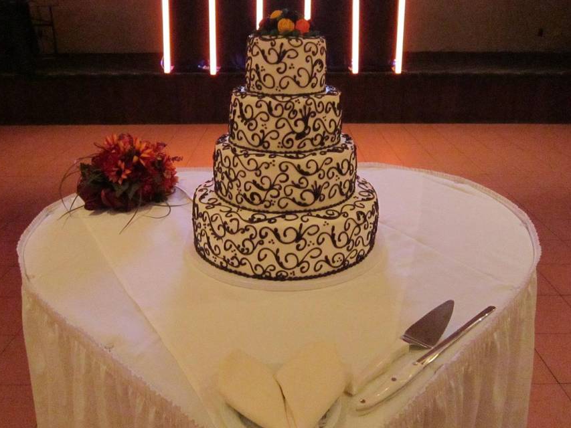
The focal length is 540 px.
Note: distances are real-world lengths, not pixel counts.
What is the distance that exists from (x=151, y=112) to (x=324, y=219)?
481 centimetres

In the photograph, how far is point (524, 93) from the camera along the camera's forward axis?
5.69 m

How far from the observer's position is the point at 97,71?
560 centimetres

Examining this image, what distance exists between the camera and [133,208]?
1691 millimetres

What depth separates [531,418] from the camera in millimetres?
1854

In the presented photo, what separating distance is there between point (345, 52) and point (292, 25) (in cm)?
463

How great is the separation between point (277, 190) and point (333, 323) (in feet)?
1.11

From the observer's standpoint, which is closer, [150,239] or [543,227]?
[150,239]

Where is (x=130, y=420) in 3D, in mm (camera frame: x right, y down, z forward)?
(-284, 378, 987)

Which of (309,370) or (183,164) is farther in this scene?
(183,164)

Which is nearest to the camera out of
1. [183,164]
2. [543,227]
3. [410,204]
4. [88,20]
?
[410,204]

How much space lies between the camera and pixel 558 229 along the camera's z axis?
325cm

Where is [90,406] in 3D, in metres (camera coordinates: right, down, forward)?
(-0.40, 0.40, 1.11)

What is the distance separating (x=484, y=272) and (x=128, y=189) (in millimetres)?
1027

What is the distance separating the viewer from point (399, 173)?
2021mm

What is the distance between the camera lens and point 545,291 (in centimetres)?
259

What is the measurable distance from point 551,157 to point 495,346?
4.07 metres

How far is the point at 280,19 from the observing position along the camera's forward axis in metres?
1.28

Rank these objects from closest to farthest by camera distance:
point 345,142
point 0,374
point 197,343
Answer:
point 197,343, point 345,142, point 0,374

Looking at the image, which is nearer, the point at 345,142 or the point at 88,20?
the point at 345,142

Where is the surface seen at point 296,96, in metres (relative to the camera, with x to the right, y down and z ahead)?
(0.03, -0.28, 1.26)

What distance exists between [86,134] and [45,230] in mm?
4035

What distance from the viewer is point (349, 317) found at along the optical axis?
1.11 metres
